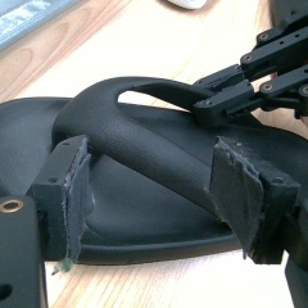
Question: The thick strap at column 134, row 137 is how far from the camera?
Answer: Roughly 15.3 centimetres

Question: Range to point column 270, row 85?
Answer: Roughly 19.7 centimetres

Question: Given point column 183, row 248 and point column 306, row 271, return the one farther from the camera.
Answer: Point column 183, row 248

